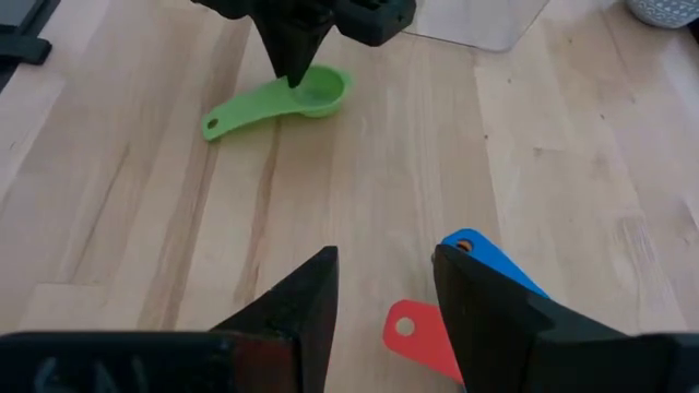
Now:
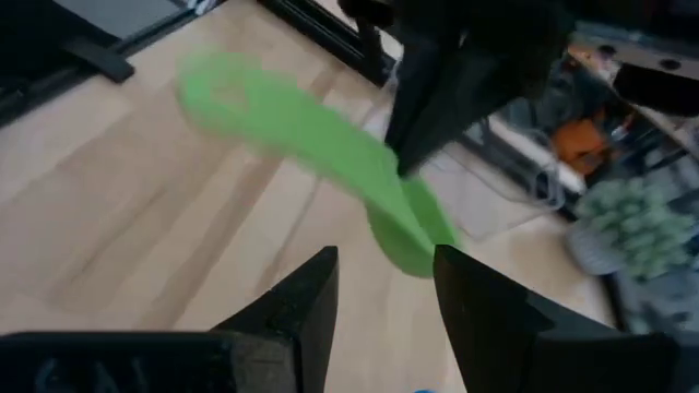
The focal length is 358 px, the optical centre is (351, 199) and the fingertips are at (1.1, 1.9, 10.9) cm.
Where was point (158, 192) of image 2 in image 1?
[125, 149]
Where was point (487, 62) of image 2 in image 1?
out of view
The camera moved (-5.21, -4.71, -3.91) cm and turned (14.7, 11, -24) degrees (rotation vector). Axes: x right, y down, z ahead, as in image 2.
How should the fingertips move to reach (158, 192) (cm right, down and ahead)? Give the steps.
Same point in image 1: (125, 149)
Lens distortion: small
Corrected for the turn = (125, 149) rotated by (-14.7, -11, 24) degrees = (55, 126)
Shift in x = 55 - 158 = -103 px
Pixels from centre = 55 - 351 = -296 px
Depth = (focal length * move right - pixels from centre * move ahead) / shift = (358 * (-5.21) - (-296) * (-3.91)) / (-103) = (-1865.18 - 1157.36) / (-103) = -3022.54 / (-103) = 29.3 cm
Right of the camera ≈ -15.9 cm
Down from the camera ≈ -0.6 cm
From the fingertips = (right, down, depth) - fingertips = (-15.9, -0.6, 29.3) - (1.1, 1.9, 10.9) = (-17.0, -2.5, 18.4) cm
Between the fingers? no
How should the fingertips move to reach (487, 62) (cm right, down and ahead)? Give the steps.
Same point in image 1: out of view, so can't triangulate
Estimated depth ≈ 14.2 cm
Right of the camera = (x - centre x) * depth / focal length = (487 - 351) * 14.2 / 358 = 5.4 cm
Down from the camera = (y - centre y) * depth / focal length = (62 - 199) * 14.2 / 358 = -5.4 cm
From the fingertips = (right, down, depth) - fingertips = (5.4, -5.4, 14.2) - (1.1, 1.9, 10.9) = (4.3, -7.3, 3.3) cm
Between the fingers? no
